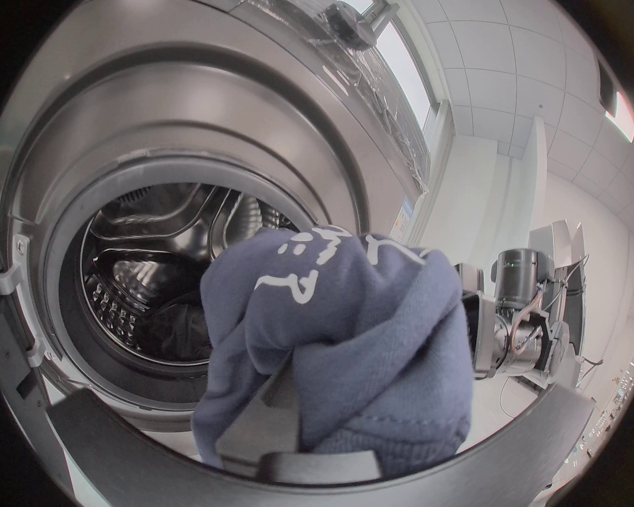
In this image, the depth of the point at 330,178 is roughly 16.2 centimeters.
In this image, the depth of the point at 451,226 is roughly 187.4 centimeters.
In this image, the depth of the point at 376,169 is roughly 18.6 centimeters.
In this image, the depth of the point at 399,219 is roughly 27.2 centimeters.
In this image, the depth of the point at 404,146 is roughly 19.0 centimeters.
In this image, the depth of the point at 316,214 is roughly 17.0 centimeters.
